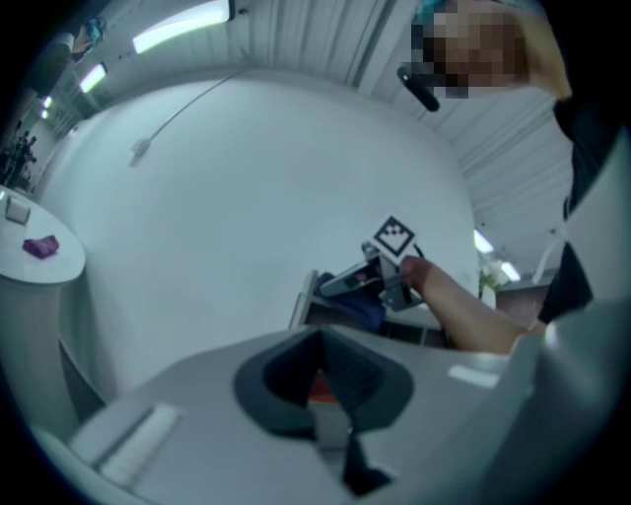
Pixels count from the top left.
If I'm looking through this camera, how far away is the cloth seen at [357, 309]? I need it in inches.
10.2in
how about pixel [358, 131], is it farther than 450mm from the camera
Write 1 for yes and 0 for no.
1
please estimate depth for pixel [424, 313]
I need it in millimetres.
452mm
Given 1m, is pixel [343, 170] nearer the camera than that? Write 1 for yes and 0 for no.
1
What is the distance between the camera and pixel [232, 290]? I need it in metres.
0.374m
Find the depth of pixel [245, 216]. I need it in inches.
16.7in
